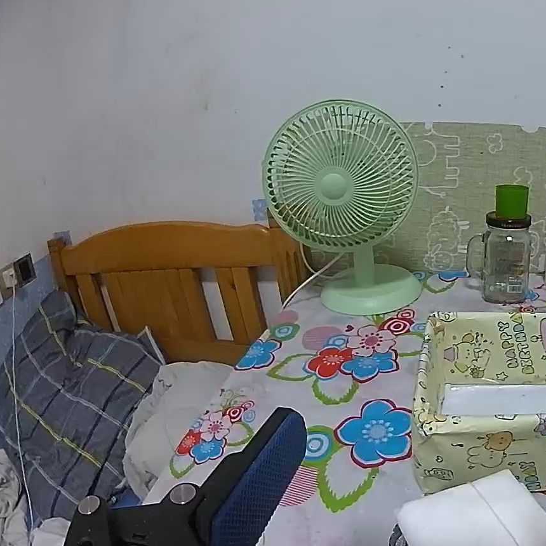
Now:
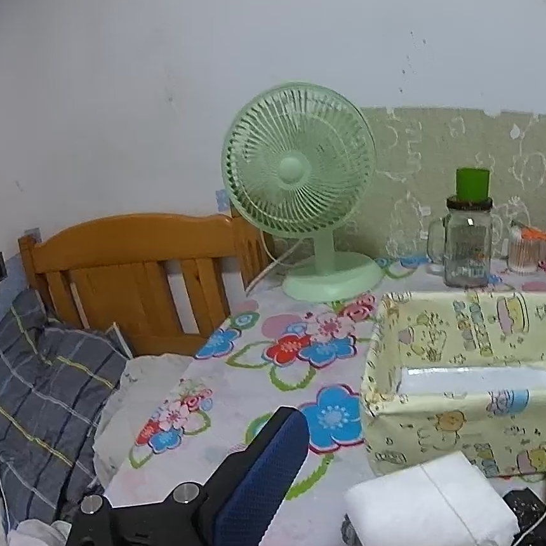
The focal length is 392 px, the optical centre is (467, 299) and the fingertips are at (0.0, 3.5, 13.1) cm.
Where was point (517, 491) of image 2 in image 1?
out of view
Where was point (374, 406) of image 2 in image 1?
[427, 426]
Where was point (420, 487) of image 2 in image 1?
[472, 504]
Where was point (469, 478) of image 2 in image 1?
[517, 495]
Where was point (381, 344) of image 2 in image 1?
[430, 364]
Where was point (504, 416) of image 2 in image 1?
out of view
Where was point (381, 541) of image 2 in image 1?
out of view
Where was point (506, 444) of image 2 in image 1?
out of view
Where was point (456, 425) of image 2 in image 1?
[504, 444]
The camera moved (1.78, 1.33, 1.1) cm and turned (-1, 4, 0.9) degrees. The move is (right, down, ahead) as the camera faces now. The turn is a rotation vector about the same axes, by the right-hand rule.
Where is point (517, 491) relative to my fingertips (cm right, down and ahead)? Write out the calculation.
Match in image 1: out of view, so can't triangulate
Depth by eye ≈ 23.7 cm
Right of the camera ≈ 3.3 cm
Down from the camera ≈ 12.8 cm
Offset = (right, down, depth) - fingertips = (3.3, 12.8, 23.7) - (0.0, 3.5, 13.1) = (3.3, 9.3, 10.6) cm
Between the fingers? no
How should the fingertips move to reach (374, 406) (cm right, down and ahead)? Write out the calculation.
Match in image 1: (427, 426)
Lens distortion: too large to triangulate
Depth by eye ≈ 24.5 cm
Right of the camera ≈ -6.1 cm
Down from the camera ≈ 7.0 cm
Offset = (right, down, depth) - fingertips = (-6.1, 7.0, 24.5) - (0.0, 3.5, 13.1) = (-6.1, 3.5, 11.4) cm
Between the fingers? no
